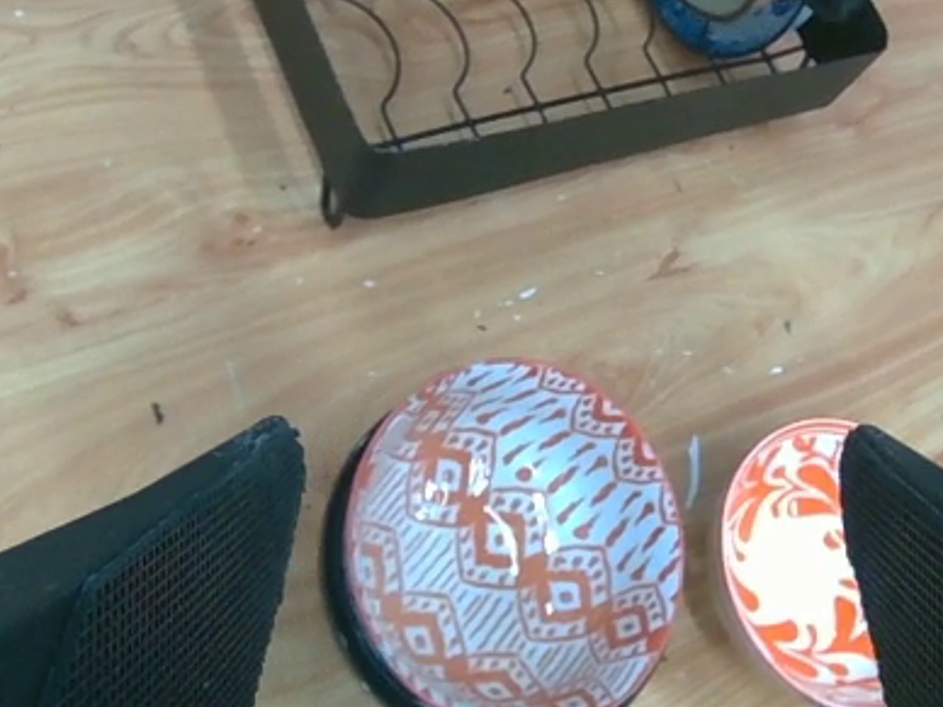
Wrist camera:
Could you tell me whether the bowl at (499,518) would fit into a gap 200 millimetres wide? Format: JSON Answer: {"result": true}
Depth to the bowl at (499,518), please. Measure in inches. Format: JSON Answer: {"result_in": 14.1}
